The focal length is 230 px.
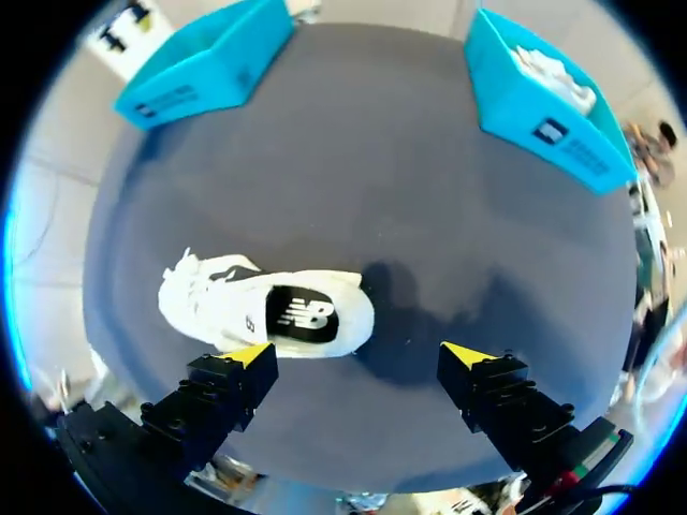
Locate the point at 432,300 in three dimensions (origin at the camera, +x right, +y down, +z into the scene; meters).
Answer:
(0.091, 0.045, 0.267)

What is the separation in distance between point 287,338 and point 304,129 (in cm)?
28.3

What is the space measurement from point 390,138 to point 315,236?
0.567 ft

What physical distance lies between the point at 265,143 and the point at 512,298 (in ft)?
1.40

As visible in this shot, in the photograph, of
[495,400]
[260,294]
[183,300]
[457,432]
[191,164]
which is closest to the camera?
[495,400]

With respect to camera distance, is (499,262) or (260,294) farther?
(499,262)

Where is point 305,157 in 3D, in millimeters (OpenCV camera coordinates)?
(-73, -147, 281)

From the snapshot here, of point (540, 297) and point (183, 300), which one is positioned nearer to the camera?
point (183, 300)

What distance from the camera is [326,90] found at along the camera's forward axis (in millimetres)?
289

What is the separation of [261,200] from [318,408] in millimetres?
293

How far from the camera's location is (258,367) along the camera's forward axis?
94 mm

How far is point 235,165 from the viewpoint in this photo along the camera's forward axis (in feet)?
0.93

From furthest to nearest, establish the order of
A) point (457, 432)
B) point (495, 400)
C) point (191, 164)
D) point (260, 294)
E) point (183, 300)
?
point (191, 164)
point (457, 432)
point (183, 300)
point (260, 294)
point (495, 400)

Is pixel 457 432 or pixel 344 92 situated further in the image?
pixel 344 92

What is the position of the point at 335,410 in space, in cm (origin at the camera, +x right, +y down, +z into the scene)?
(-3.1, 19.7, 25.8)

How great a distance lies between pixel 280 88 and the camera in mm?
291

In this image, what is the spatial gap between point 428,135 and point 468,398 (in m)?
0.33

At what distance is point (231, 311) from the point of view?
0.587 ft

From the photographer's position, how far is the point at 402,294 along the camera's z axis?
268 mm

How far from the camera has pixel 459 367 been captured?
85 mm

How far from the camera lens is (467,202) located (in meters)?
0.27

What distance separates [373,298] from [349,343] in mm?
92

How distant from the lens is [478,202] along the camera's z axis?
0.27 meters
